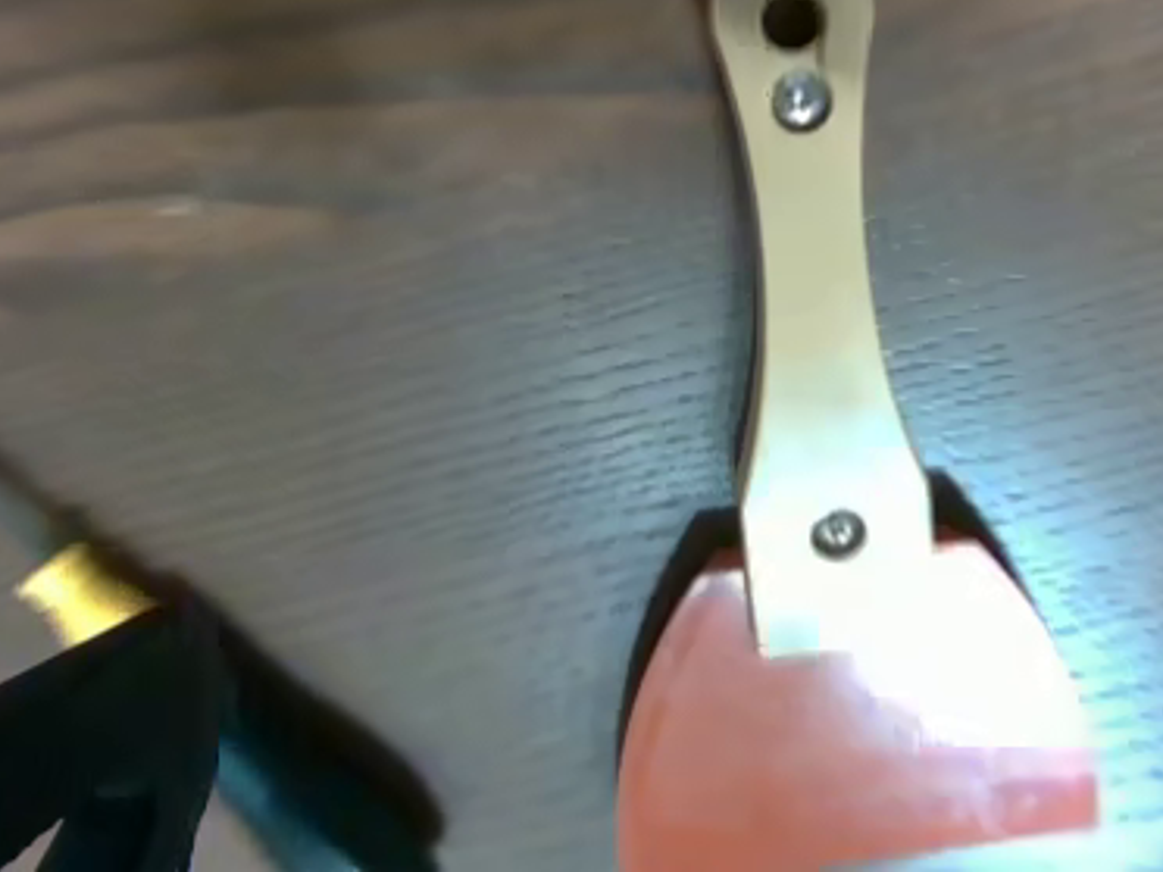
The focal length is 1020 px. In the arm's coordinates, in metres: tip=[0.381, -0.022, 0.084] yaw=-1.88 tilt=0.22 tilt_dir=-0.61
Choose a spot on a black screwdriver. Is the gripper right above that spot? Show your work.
Black screwdriver: pixel (326, 795)
Going straight down, the gripper lands at: (688, 373)
Error right in the picture ~ -0.069 m
Error up in the picture ~ -0.079 m
Picture right, in the arm's axes = (cos(yaw), sin(yaw)) = (cos(-1.88), sin(-1.88)) = (-0.304, -0.953)
Picture up, in the arm's axes = (-sin(yaw), cos(yaw)) = (0.953, -0.304)
Move = error right * picture right + error up * picture up = -0.069 * (-0.304, -0.953) + (-0.079) * (0.953, -0.304) = (-0.054, 0.090) m
New position = tip + move = (0.381, -0.022) + (-0.054, 0.090) = (0.327, 0.068) m
Distance to move = sqrt((-0.054)**2 + 0.090**2) = 0.105 m
Lined up (within 0.02 m)? 0.105 >= 0.02, so no
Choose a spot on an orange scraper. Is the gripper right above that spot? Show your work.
Orange scraper: pixel (855, 732)
Going straight down, the gripper lands at: (688, 373)
Error right in the picture ~ 0.031 m
Error up in the picture ~ -0.069 m
Picture right, in the arm's axes = (cos(yaw), sin(yaw)) = (cos(-1.88), sin(-1.88)) = (-0.304, -0.953)
Picture up, in the arm's axes = (-sin(yaw), cos(yaw)) = (0.953, -0.304)
Move = error right * picture right + error up * picture up = 0.031 * (-0.304, -0.953) + (-0.069) * (0.953, -0.304) = (-0.075, -0.009) m
New position = tip + move = (0.381, -0.022) + (-0.075, -0.009) = (0.306, -0.031) m
Distance to move = sqrt((-0.075)**2 + (-0.009)**2) = 0.076 m
Lined up (within 0.02 m)? 0.076 >= 0.02, so no
